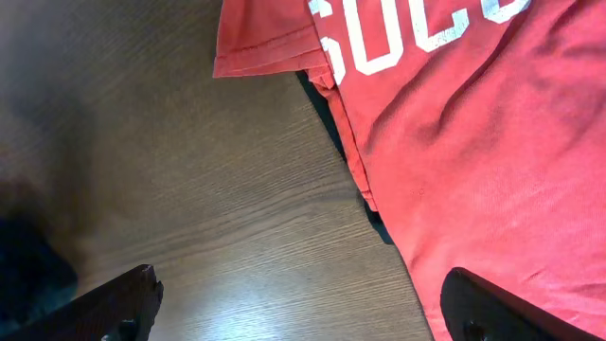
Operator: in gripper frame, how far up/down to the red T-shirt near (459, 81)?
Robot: up: 45 millimetres
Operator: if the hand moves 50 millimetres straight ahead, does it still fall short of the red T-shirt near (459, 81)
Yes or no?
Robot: yes
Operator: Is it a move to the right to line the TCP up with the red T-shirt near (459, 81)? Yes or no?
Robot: yes
